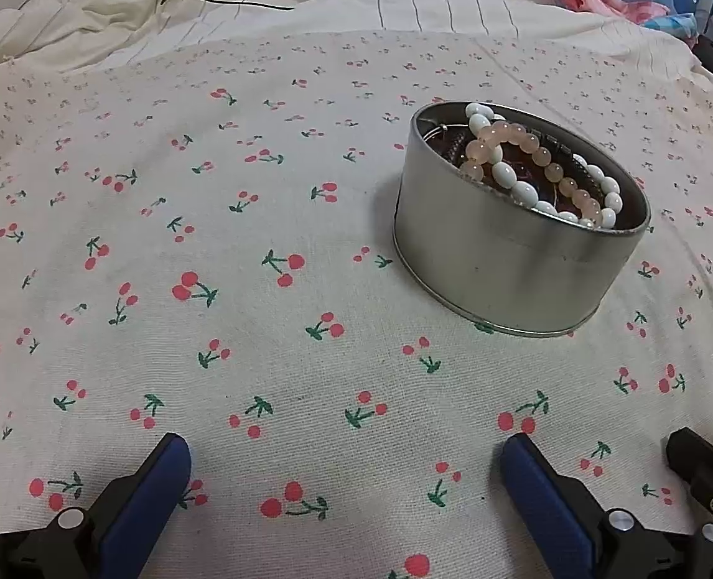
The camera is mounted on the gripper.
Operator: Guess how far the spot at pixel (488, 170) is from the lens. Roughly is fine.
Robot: 122 millimetres
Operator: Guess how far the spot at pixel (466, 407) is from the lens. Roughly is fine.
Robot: 109 millimetres
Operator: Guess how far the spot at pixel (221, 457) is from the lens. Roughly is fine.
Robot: 96 millimetres
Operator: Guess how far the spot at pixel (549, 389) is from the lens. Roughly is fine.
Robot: 113 millimetres
